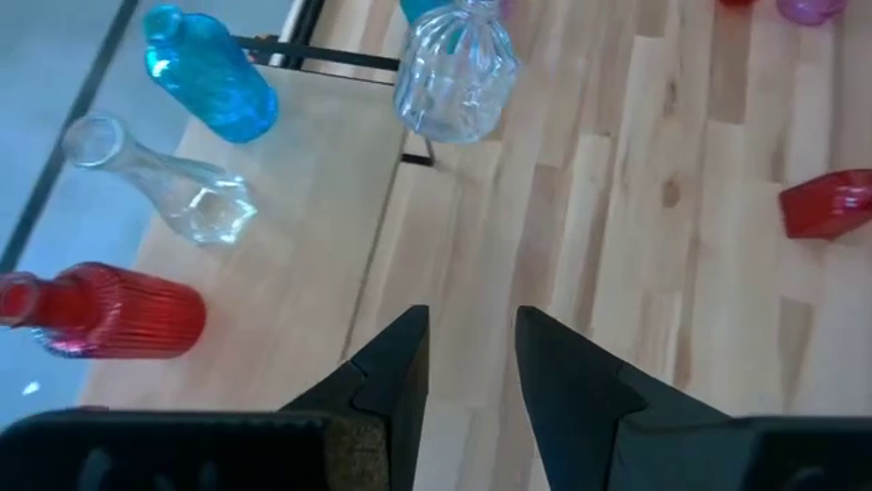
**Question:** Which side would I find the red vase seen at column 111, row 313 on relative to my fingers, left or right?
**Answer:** Left

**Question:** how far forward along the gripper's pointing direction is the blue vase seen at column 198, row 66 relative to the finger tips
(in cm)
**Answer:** Approx. 23 cm

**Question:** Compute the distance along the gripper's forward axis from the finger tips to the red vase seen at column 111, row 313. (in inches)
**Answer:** Approx. 5 in

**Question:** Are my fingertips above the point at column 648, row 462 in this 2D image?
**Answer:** Yes

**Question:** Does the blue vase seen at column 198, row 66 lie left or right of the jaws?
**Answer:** Left

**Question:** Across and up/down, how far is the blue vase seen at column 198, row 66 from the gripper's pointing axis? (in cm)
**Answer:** Left 18 cm / up 7 cm

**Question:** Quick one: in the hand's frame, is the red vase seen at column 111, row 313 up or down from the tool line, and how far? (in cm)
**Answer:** Down 7 cm

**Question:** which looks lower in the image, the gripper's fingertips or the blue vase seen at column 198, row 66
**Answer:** The gripper's fingertips

